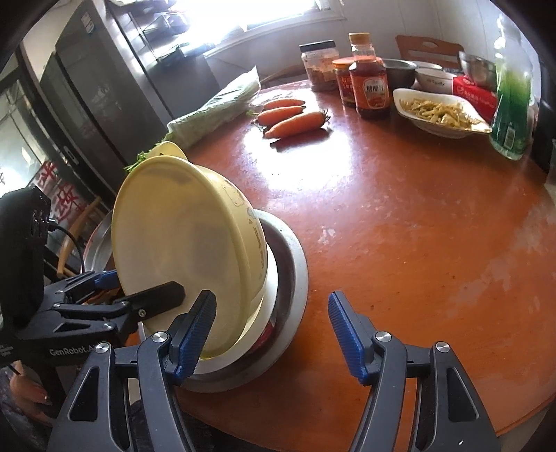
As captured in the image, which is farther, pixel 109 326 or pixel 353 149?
pixel 353 149

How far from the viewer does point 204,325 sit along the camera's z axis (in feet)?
0.299

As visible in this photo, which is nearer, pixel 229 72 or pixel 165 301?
pixel 165 301

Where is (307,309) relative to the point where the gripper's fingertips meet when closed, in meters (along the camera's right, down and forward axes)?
(0.024, 0.019, 0.028)

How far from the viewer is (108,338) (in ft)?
0.250

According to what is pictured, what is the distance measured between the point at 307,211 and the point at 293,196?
30mm

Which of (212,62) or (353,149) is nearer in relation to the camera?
(353,149)

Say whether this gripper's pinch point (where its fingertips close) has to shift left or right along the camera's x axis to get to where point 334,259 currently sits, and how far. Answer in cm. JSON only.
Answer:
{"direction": "right", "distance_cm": 4.9}

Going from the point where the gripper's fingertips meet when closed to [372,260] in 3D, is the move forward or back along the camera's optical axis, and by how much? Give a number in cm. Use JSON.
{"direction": "forward", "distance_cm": 3.2}

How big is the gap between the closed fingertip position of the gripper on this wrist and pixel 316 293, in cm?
4.7

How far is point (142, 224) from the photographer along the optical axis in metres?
0.126

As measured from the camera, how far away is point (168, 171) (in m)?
0.102

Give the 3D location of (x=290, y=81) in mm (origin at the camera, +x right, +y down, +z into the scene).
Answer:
(102, -963, 1068)

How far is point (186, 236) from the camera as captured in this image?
0.131m

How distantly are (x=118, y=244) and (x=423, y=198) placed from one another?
0.888ft

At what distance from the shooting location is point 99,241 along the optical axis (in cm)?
27.9

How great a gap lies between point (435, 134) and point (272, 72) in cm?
125.2

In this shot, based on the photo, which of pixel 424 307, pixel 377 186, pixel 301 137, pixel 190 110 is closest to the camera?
pixel 424 307

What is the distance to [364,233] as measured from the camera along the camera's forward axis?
179 mm

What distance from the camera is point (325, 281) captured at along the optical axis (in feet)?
0.544

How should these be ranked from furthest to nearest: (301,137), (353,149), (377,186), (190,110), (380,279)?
1. (190,110)
2. (301,137)
3. (353,149)
4. (377,186)
5. (380,279)

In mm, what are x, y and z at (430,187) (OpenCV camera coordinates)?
(167, -54, 181)

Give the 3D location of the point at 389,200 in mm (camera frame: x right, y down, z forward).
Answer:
(115, -37, 189)

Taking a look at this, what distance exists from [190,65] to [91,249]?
3.964 ft

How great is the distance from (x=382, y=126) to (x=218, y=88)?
132.8 cm

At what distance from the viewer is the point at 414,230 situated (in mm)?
162

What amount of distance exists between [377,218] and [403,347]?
0.143m
